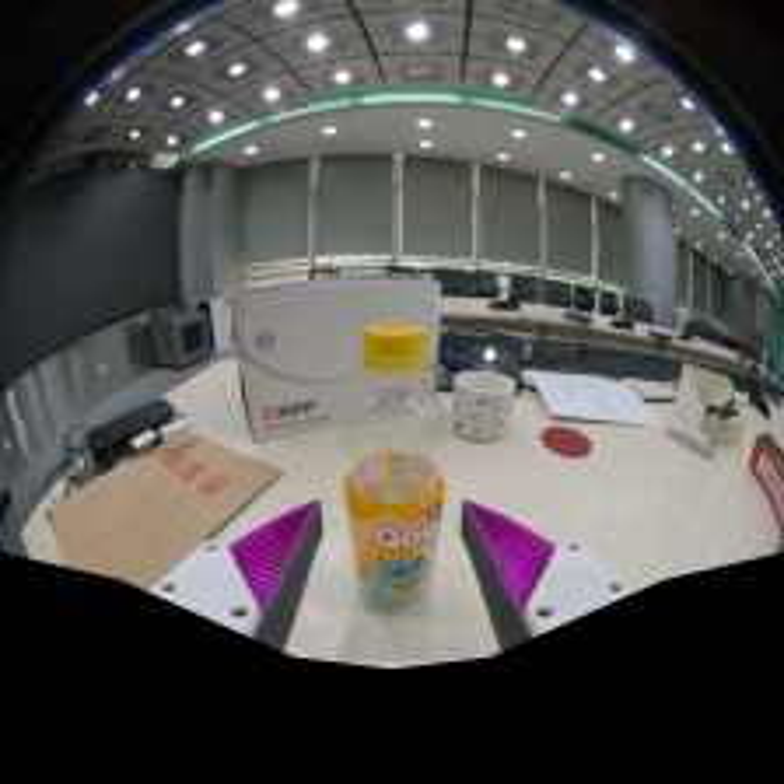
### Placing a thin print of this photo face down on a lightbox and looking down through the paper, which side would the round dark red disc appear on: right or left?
Left

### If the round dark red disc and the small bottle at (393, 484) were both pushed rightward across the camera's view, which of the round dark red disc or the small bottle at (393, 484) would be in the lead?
The round dark red disc

